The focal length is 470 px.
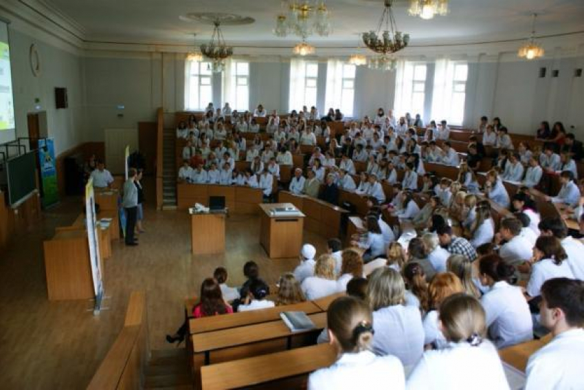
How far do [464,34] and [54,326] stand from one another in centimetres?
1319

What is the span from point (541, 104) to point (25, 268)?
13.4 metres

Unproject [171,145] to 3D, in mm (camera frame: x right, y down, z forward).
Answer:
(-4192, -1720, 16328)

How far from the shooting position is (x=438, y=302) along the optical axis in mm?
3445

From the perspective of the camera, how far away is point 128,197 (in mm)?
9453

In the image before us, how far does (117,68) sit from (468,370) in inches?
711

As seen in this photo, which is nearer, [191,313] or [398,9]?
[191,313]

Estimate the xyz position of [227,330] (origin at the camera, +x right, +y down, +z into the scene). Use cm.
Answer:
(-49, 103, 358)

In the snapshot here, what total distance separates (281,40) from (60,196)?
925 cm

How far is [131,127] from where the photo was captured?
59.7 ft

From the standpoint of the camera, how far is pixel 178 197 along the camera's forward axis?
508 inches

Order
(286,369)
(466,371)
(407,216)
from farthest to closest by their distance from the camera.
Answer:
(407,216) → (286,369) → (466,371)

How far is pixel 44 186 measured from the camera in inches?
464

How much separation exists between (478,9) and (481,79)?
223 inches

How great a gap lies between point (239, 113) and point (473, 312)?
16.8 m

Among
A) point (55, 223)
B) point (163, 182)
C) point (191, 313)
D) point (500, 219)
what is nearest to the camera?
point (191, 313)

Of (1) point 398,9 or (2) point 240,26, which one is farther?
(2) point 240,26

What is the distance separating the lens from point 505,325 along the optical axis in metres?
3.61

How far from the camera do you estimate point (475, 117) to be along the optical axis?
15.5m

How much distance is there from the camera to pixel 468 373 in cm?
210

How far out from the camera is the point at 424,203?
943 centimetres

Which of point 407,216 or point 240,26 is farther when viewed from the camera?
point 240,26

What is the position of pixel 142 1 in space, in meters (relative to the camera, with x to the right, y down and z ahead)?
(-3.24, -4.21, 10.20)
